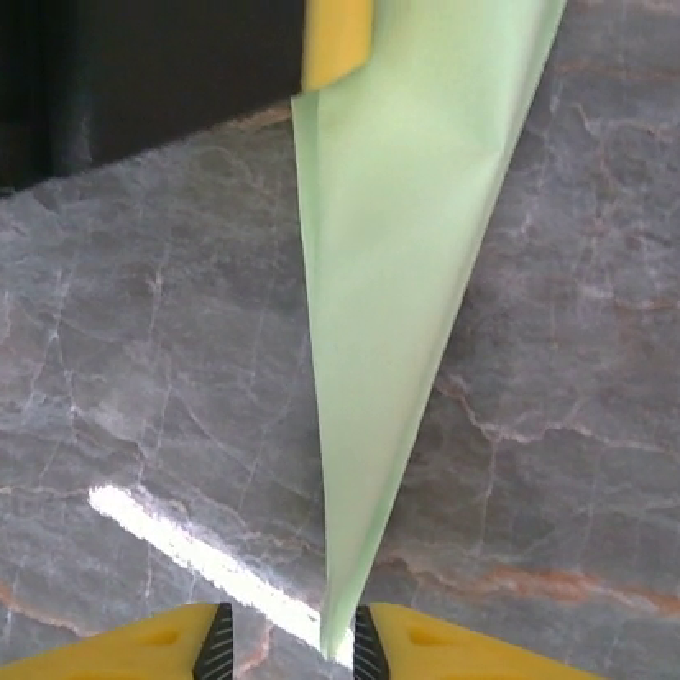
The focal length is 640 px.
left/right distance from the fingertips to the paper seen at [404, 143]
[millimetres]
Looks like 19 millimetres to the right.
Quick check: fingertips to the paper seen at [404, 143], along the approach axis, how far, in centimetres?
Approx. 5.2 centimetres.
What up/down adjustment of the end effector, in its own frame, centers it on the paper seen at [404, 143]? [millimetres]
Go 62 millimetres up.
